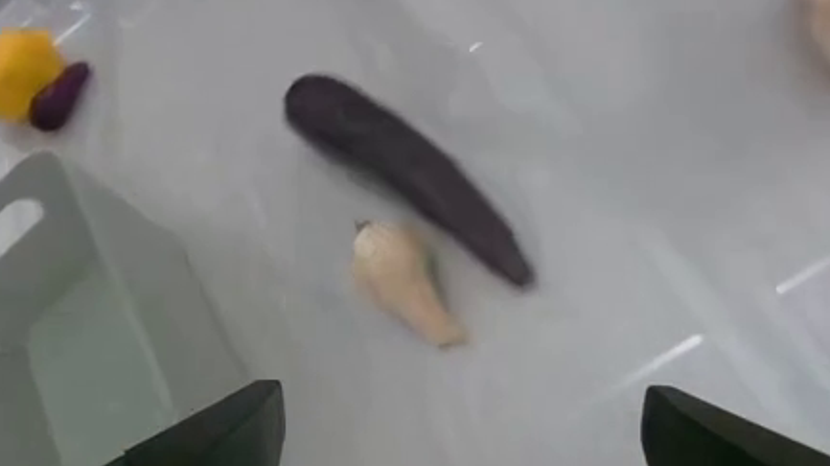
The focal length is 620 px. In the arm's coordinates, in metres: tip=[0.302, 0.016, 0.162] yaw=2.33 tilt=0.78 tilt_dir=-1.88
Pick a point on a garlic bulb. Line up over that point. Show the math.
Garlic bulb: pixel (393, 279)
Going straight down, the gripper lands at: (614, 458)
Offset right in the image ≈ -0.084 m
Offset up in the image ≈ 0.080 m
Image right, in the arm's axes = (cos(yaw), sin(yaw)) = (cos(2.33), sin(2.33)) = (-0.688, 0.725)
Image up, in the arm's axes = (-sin(yaw), cos(yaw)) = (-0.725, -0.688)
Move = offset right × image right + offset up × image up = -0.084 × (-0.688, 0.725) + 0.080 × (-0.725, -0.688) = (0.000, -0.116) m
New position = tip + move = (0.302, 0.016) + (0.000, -0.116) = (0.302, -0.100) m
Length of the move = √(0.000² + (-0.116)²) = 0.116 m
Lined up already (within 0.02 m)? 0.116 ≥ 0.02, so no
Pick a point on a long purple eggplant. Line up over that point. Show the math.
Long purple eggplant: pixel (345, 123)
Going straight down, the gripper lands at: (614, 458)
Offset right in the image ≈ -0.106 m
Offset up in the image ≈ 0.161 m
Image right, in the arm's axes = (cos(yaw), sin(yaw)) = (cos(2.33), sin(2.33)) = (-0.688, 0.725)
Image up, in the arm's axes = (-sin(yaw), cos(yaw)) = (-0.725, -0.688)
Move = offset right × image right + offset up × image up = -0.106 × (-0.688, 0.725) + 0.161 × (-0.725, -0.688) = (-0.044, -0.188) m
New position = tip + move = (0.302, 0.016) + (-0.044, -0.188) = (0.258, -0.172) m
Length of the move = √((-0.044)² + (-0.188)²) = 0.193 m
Lined up already (within 0.02 m)? 0.193 ≥ 0.02, so no
